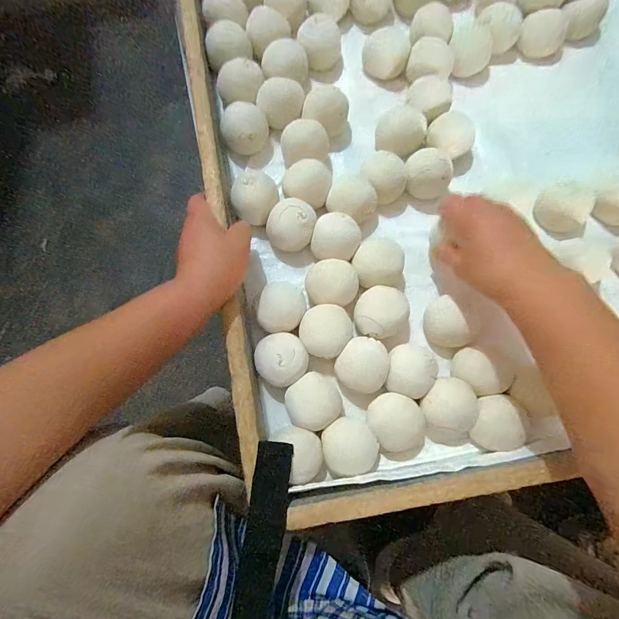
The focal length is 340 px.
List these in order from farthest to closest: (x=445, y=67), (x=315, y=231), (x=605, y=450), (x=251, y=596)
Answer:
(x=445, y=67)
(x=315, y=231)
(x=251, y=596)
(x=605, y=450)

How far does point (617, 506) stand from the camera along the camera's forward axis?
8.88 inches

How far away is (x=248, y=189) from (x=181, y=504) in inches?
11.94

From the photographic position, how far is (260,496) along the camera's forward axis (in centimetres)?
30.6

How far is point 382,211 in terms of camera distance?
16.32 inches

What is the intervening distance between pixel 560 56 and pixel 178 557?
2.308 ft

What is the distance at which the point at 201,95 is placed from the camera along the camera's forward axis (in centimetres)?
36.9

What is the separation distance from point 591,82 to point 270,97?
423mm

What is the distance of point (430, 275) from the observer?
40.8cm

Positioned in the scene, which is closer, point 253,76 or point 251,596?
point 251,596

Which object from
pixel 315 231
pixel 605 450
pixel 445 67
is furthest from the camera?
pixel 445 67

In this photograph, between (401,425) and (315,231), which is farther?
(315,231)

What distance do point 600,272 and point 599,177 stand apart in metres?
0.119

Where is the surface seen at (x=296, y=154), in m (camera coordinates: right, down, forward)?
(-0.016, -0.181, 0.409)

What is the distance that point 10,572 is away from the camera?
0.580ft

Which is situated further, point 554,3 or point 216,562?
point 554,3

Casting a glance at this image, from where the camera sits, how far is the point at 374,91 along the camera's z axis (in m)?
0.446

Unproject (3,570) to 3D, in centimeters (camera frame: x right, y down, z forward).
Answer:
(-16.6, 14.2, 17.6)

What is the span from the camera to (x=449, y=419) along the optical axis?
0.340 meters

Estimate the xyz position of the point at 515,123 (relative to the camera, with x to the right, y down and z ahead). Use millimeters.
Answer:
(263, -237, 458)

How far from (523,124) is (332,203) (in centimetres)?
28.0

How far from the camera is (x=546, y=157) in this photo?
0.444 metres

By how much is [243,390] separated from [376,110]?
14.77 inches
